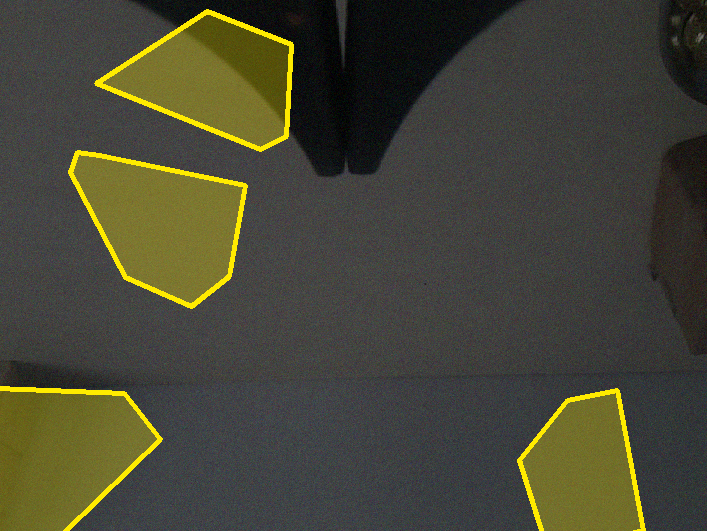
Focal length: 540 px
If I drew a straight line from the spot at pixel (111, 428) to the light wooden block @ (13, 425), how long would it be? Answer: ~0.096 meters
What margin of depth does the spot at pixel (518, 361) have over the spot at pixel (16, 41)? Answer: ~0.373 meters
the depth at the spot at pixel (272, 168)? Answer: ~0.374 meters
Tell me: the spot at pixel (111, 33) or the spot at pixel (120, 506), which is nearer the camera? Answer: the spot at pixel (111, 33)
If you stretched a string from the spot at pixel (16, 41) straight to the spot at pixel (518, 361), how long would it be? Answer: ~0.575 meters
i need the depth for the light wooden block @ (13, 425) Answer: ~0.589 meters
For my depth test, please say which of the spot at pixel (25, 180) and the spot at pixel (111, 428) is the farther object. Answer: the spot at pixel (111, 428)
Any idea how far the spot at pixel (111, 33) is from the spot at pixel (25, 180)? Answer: ~0.142 meters
